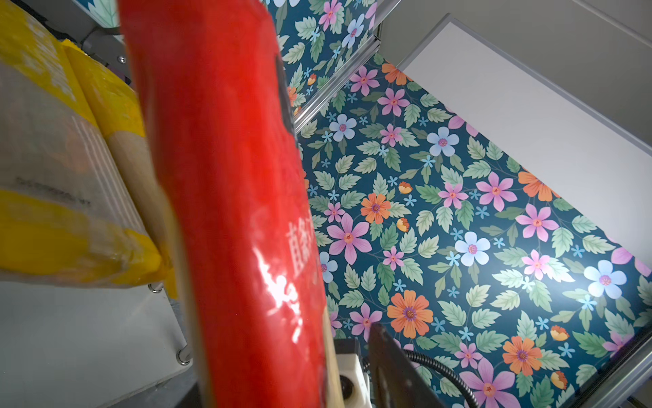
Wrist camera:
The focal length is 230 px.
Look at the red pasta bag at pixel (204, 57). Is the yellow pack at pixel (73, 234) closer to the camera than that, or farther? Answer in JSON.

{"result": "farther"}

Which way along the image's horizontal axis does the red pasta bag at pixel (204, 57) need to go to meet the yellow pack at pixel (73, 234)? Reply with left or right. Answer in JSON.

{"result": "left"}

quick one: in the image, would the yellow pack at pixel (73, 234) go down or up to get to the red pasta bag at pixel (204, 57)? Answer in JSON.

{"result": "up"}

